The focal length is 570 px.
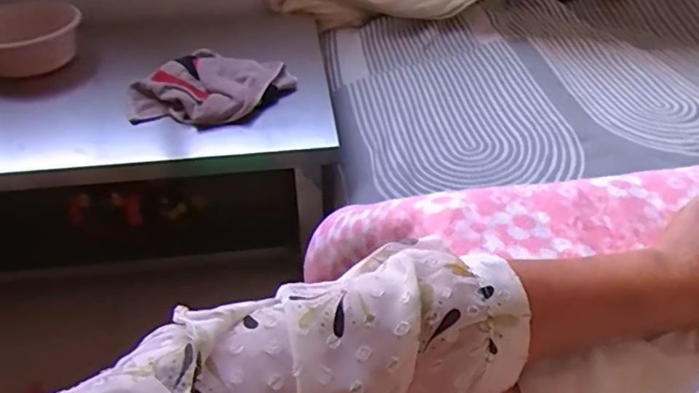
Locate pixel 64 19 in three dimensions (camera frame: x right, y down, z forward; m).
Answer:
(-0.678, -0.422, 1.366)

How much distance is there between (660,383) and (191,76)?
3.492 feet

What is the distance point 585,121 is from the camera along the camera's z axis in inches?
40.94

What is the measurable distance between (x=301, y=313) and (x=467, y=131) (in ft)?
2.74

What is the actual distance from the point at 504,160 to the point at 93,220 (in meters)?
0.91

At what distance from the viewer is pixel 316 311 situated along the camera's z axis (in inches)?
11.14

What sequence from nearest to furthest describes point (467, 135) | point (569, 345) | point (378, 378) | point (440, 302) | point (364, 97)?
1. point (378, 378)
2. point (440, 302)
3. point (569, 345)
4. point (467, 135)
5. point (364, 97)

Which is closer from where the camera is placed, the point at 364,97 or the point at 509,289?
the point at 509,289

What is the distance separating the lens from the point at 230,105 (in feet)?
3.50

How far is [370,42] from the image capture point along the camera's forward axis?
1410mm

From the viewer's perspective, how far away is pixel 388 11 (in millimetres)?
1465

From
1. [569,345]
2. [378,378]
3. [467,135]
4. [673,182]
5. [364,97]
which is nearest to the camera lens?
[378,378]

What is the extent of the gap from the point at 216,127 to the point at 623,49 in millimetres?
915

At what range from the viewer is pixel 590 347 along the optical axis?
36.2 centimetres

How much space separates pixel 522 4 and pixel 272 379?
1.46 metres

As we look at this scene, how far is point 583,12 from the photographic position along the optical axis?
1.48 meters

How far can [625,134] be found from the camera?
100.3 cm

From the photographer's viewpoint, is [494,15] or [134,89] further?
[494,15]

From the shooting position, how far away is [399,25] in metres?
1.46

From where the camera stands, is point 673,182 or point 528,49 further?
point 528,49

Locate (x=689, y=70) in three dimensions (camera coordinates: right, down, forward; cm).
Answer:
(70.9, -26.4, 119.9)

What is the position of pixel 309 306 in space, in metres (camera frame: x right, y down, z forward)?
(-0.020, 0.056, 0.290)

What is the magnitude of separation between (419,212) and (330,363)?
246mm
